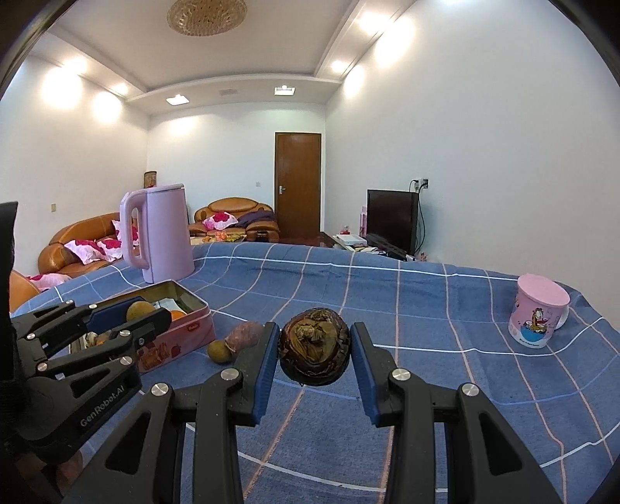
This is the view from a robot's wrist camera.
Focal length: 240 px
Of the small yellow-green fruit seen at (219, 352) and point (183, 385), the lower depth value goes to point (183, 385).
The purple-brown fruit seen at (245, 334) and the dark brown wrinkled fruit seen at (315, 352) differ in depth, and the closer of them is the dark brown wrinkled fruit.
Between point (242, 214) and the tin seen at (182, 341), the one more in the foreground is the tin seen at (182, 341).
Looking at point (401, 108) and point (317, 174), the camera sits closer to point (401, 108).
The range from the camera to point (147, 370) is 20 cm.
